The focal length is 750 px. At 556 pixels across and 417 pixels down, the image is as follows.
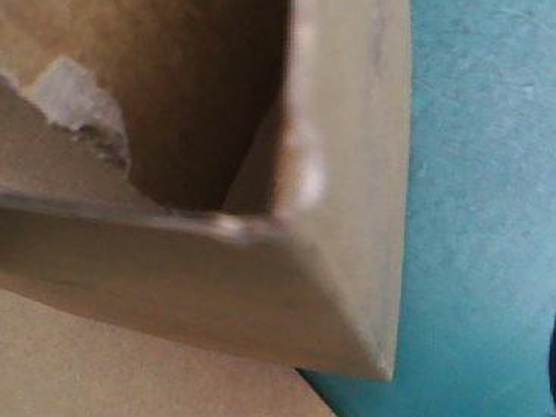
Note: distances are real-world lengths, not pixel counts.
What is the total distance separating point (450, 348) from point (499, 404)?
0.020m

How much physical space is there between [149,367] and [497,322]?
0.354 ft

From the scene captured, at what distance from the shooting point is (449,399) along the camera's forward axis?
0.749ft

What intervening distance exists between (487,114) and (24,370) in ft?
0.559

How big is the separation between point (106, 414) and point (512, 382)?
123 millimetres

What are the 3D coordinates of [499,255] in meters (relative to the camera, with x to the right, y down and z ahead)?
(0.067, 0.014, 0.232)

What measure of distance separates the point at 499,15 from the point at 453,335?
0.104 metres

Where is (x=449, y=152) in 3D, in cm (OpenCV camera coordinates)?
(5.5, -1.8, 23.9)

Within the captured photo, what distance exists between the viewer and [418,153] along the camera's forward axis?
24.2cm

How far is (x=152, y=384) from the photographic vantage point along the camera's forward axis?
0.243 metres

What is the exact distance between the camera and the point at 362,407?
0.232 m

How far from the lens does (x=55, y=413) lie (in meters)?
0.246

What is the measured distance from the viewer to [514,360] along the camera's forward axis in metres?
0.227

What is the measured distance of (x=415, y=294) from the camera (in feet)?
0.770

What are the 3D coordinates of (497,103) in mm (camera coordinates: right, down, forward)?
(70, -34, 239)

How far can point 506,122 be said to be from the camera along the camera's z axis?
238 millimetres

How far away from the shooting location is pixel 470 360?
229mm
